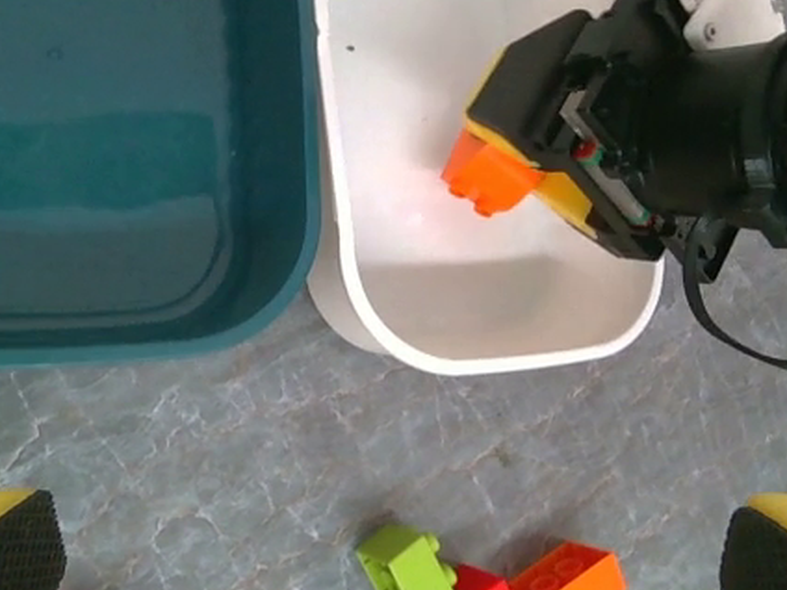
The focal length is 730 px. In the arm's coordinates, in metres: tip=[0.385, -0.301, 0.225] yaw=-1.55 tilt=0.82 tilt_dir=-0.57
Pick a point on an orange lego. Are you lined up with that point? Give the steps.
Orange lego: pixel (489, 173)
Where the gripper would land, going straight down: (112, 450)
Offset right in the picture: about 0.143 m
Offset up in the picture: about 0.115 m
Picture right, in the arm's axes = (cos(yaw), sin(yaw)) = (cos(-1.55), sin(-1.55)) = (0.021, -1.000)
Picture up, in the arm's axes = (-sin(yaw), cos(yaw)) = (1.000, 0.021)
Move = offset right * picture right + offset up * picture up = 0.143 * (0.021, -1.000) + 0.115 * (1.000, 0.021) = (0.118, -0.141) m
New position = tip + move = (0.385, -0.301) + (0.118, -0.141) = (0.503, -0.442) m
Length of the move = sqrt(0.118^2 + (-0.141)^2) = 0.184 m
Lined up (within 0.02 m)? 0.184 >= 0.02, so no
